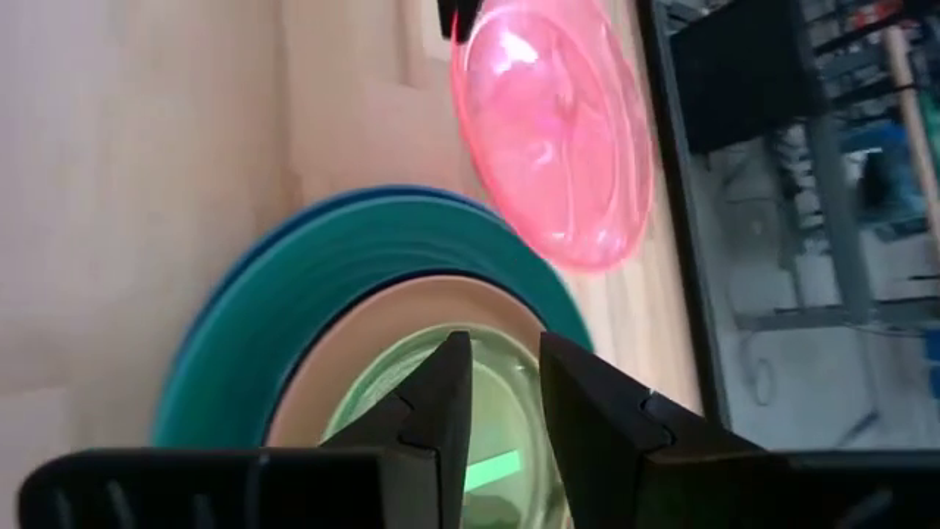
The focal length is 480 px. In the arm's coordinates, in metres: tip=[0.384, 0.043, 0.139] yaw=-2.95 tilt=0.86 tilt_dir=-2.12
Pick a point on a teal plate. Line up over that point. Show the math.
Teal plate: pixel (295, 315)
Where the gripper would land: (330, 362)
Gap right in the image ≈ -0.012 m
Gap up in the image ≈ 0.019 m
Image right, in the arm's axes = (cos(yaw), sin(yaw)) = (cos(-2.95), sin(-2.95)) = (-0.982, -0.190)
Image up, in the arm's axes = (-sin(yaw), cos(yaw)) = (0.190, -0.982)
Move = gap right · image right + gap up · image up = -0.012 · (-0.982, -0.190) + 0.019 · (0.190, -0.982) = (0.015, -0.016) m
Target = tip + move = (0.384, 0.043) + (0.015, -0.016) = (0.399, 0.027) m
Length of the move = √(0.015² + (-0.016)²) = 0.022 m
Already lined up (within 0.02 m)? 0.022 ≥ 0.02, so no
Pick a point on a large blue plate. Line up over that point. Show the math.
Large blue plate: pixel (243, 315)
Where the gripper would land: (330, 362)
Gap right in the image ≈ -0.034 m
Gap up in the image ≈ 0.016 m
Image right, in the arm's axes = (cos(yaw), sin(yaw)) = (cos(-2.95), sin(-2.95)) = (-0.982, -0.190)
Image up, in the arm's axes = (-sin(yaw), cos(yaw)) = (0.190, -0.982)
Move = gap right · image right + gap up · image up = -0.034 · (-0.982, -0.190) + 0.016 · (0.190, -0.982) = (0.036, -0.009) m
Target = tip + move = (0.384, 0.043) + (0.036, -0.009) = (0.420, 0.034) m
Length of the move = √(0.036² + (-0.009)²) = 0.037 m
Already lined up (within 0.02 m)? 0.037 ≥ 0.02, so no
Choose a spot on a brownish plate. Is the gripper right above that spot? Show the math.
Brownish plate: pixel (398, 331)
Where the gripper would land: (330, 362)
Gap right in the image ≈ 0.034 m
Gap up in the image ≈ 0.015 m
Image right, in the arm's axes = (cos(yaw), sin(yaw)) = (cos(-2.95), sin(-2.95)) = (-0.982, -0.190)
Image up, in the arm's axes = (-sin(yaw), cos(yaw)) = (0.190, -0.982)
Move = gap right · image right + gap up · image up = 0.034 · (-0.982, -0.190) + 0.015 · (0.190, -0.982) = (-0.031, -0.021) m
Target = tip + move = (0.384, 0.043) + (-0.031, -0.021) = (0.353, 0.022) m
Length of the move = √((-0.031)² + (-0.021)²) = 0.037 m
Lined up (within 0.02 m)? 0.037 ≥ 0.02, so no
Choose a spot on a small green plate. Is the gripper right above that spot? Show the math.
Small green plate: pixel (492, 397)
Where the gripper would land: (330, 362)
Gap right in the image ≈ 0.102 m
Gap up in the image ≈ -0.016 m
Image right, in the arm's axes = (cos(yaw), sin(yaw)) = (cos(-2.95), sin(-2.95)) = (-0.982, -0.190)
Image up, in the arm's axes = (-sin(yaw), cos(yaw)) = (0.190, -0.982)
Move = gap right · image right + gap up · image up = 0.102 · (-0.982, -0.190) + (-0.016) · (0.190, -0.982) = (-0.103, -0.004) m
Target = tip + move = (0.384, 0.043) + (-0.103, -0.004) = (0.281, 0.039) m
Length of the move = √((-0.103)² + (-0.004)²) = 0.103 m
Lined up (within 0.02 m)? 0.103 ≥ 0.02, so no
